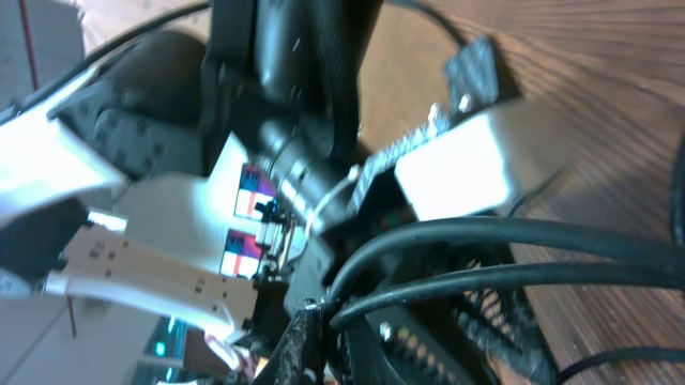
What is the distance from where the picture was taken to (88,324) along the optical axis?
160.19 inches

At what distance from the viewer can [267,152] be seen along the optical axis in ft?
0.598

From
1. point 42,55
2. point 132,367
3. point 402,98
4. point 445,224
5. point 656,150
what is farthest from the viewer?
point 132,367

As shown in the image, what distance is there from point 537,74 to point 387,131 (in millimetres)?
378

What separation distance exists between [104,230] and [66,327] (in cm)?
486.3

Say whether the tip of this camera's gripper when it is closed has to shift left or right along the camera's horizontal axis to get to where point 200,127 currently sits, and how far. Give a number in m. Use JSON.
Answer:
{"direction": "left", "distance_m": 0.069}

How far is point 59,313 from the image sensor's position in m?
3.929

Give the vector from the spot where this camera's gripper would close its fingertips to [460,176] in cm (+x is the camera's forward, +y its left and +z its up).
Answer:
(1.2, -3.7, 3.9)

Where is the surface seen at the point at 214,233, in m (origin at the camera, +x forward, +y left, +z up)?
(3.944, 1.422, -0.488)

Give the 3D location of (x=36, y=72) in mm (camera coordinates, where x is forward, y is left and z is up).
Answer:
(3365, 2962, 1162)

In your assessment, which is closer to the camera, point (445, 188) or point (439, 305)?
point (445, 188)

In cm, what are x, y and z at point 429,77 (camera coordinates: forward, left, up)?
(48.4, -12.6, 15.9)

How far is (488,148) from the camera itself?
0.321 feet

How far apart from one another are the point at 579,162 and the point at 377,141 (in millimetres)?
489

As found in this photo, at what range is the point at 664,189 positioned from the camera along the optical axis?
0.151m

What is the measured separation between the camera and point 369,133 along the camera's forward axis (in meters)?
0.761

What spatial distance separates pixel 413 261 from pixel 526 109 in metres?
0.065

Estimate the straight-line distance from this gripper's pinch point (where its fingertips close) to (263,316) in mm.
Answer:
342

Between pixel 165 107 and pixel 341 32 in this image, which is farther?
pixel 165 107

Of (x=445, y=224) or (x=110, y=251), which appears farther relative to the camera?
(x=110, y=251)

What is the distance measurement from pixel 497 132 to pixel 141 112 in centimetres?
15.5

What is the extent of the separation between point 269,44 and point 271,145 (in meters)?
0.051

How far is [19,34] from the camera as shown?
10.484 feet

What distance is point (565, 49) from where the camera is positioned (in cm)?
23.3

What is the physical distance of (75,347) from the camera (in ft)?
12.888

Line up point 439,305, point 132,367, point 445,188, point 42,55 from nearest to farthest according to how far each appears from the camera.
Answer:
point 445,188 → point 439,305 → point 42,55 → point 132,367

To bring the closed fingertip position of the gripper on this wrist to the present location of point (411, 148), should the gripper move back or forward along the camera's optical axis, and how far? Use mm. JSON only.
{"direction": "forward", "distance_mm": 23}
